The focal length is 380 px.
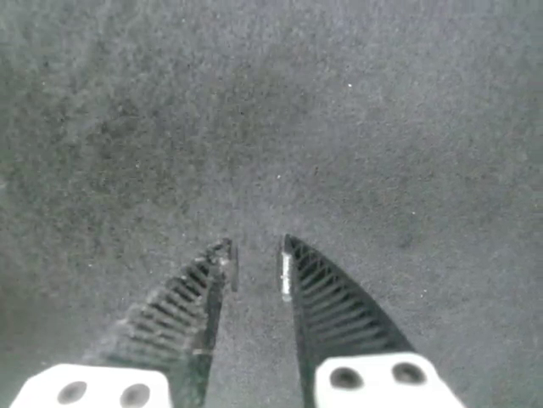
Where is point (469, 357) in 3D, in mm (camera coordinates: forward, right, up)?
(185, 97, -76)

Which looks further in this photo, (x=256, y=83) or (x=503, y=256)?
(x=503, y=256)

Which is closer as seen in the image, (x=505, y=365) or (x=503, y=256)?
(x=503, y=256)

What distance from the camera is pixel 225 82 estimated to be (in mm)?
138

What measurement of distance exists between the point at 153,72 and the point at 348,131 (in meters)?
0.07

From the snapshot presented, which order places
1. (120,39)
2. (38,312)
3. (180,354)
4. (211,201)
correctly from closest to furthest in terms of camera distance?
1. (180,354)
2. (120,39)
3. (211,201)
4. (38,312)

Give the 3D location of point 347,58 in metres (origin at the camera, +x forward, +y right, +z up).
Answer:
(0.134, 0.028, 0.048)

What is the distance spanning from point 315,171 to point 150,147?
0.209 ft

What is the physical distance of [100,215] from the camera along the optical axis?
158 mm

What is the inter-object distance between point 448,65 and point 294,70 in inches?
2.10

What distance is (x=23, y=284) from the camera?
0.563 feet

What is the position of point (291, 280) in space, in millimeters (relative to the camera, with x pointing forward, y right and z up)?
(112, 7, -24)

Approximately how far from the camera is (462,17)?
0.13 meters

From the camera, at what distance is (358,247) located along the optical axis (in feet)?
0.53

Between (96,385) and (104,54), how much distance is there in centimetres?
10.8

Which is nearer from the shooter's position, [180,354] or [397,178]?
[180,354]

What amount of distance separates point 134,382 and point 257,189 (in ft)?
0.30

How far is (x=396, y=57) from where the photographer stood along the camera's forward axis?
0.439 feet

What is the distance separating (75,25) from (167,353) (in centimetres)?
11.2

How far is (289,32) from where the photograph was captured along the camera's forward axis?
0.13 meters

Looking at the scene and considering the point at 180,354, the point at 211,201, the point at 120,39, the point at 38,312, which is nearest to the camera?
the point at 180,354

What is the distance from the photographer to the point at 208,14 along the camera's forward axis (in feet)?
0.42

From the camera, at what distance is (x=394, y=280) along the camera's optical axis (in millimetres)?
169
